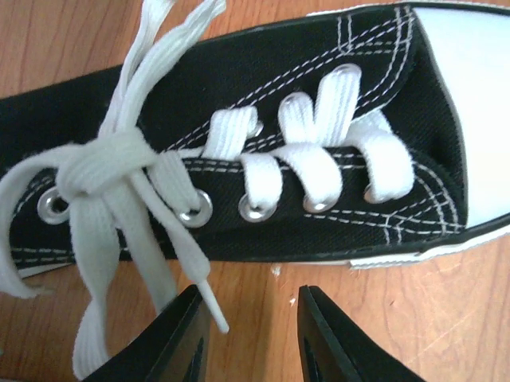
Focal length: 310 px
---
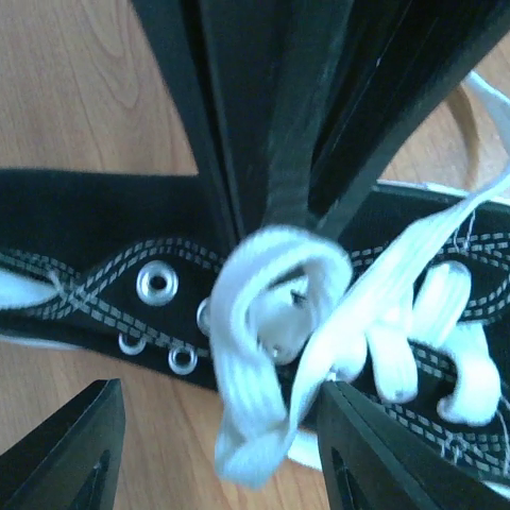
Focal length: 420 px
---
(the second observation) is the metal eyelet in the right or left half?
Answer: left
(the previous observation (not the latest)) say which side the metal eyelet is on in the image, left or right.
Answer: left
